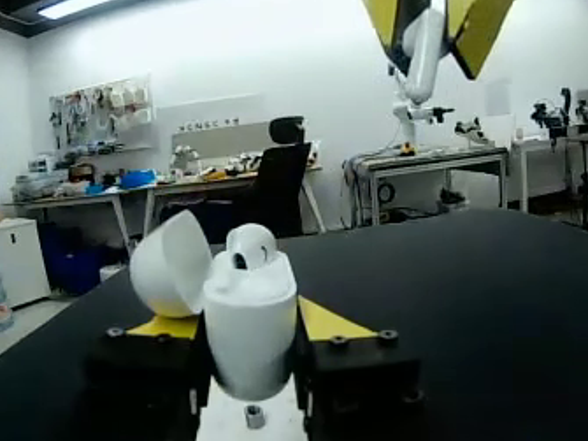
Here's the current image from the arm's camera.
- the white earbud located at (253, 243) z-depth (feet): 0.4
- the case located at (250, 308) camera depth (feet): 0.3
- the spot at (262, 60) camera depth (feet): 9.7
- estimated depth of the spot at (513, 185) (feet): 9.4
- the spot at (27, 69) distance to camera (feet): 9.7
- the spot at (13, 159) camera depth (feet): 9.1
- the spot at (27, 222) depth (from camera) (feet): 7.2
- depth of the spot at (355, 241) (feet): 1.9
